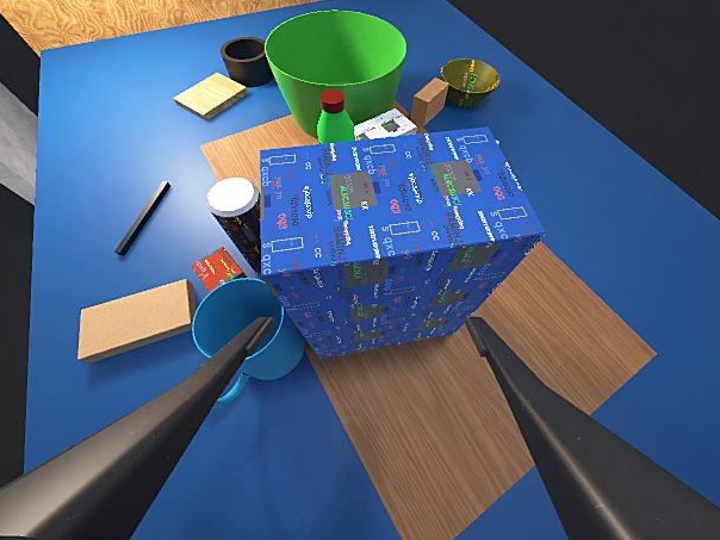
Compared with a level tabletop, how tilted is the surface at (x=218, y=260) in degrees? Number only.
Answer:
0
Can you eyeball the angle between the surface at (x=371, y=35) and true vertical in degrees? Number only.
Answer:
9
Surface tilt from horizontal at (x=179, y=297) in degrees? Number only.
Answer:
0
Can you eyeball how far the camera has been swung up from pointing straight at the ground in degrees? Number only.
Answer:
28
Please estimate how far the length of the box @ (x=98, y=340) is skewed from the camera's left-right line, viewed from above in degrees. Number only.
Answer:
20
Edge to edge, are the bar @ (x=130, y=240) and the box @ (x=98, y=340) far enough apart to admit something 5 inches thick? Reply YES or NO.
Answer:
NO
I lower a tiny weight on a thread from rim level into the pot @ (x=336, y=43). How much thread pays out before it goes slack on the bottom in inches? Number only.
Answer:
4
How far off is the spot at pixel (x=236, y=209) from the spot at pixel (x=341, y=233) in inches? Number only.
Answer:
7
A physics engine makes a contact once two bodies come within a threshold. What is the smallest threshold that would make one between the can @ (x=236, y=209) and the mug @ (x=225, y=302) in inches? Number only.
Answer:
2
